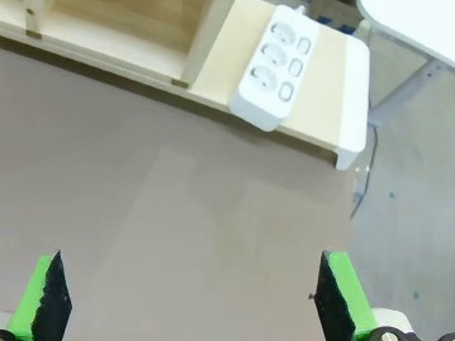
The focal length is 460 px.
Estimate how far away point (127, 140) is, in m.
0.575
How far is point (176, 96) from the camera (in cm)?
61.5
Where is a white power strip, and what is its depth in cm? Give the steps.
Location: (281, 65)
Edge pixels: (253, 56), (301, 79)
Size in the image = sqrt((301 - 253)^2 + (79 - 56)^2) = 53 px
Physical size ≈ 6.7 cm
Distance = focal length * physical size / size in the image = 460 * 6.7 / 53 = 58.2 cm
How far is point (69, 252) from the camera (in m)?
0.503
